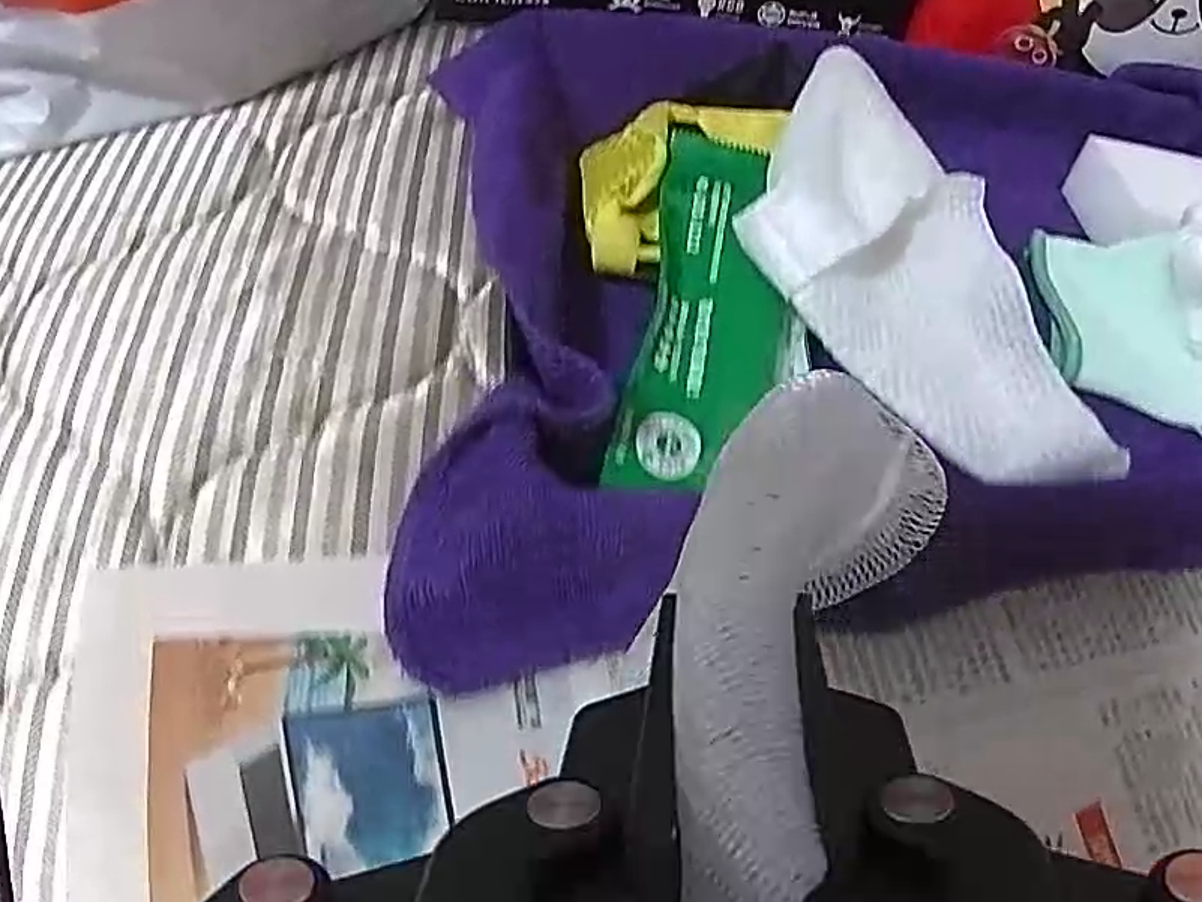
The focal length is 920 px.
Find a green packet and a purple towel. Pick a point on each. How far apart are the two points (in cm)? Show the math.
Green packet: pixel (722, 338), depth ≈ 24.6 cm
Purple towel: pixel (521, 568), depth ≈ 18.6 cm
Difference in the image plane ≈ 6.5 cm
Depth difference = 24.6 - 18.6 = 6.0 cm
Straight-line distance = √(difference in the image plane² + depth difference²) = √(6.5² + 6.0²) = 8.8 cm
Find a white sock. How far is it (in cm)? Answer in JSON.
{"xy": [880, 249], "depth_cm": 25.6}
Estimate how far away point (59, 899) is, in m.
0.136
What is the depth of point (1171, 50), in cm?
38.2
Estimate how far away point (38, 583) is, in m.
0.180
